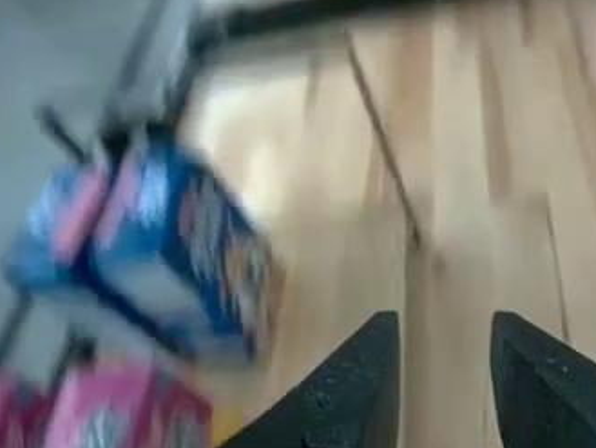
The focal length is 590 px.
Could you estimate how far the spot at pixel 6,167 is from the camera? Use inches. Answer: 98.4
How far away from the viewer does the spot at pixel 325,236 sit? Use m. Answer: 0.419
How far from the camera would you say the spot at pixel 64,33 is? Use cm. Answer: 311.1
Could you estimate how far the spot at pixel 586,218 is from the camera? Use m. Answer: 0.396
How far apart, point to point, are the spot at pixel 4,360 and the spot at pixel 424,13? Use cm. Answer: 166.7
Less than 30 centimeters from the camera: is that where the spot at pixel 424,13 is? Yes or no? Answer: No
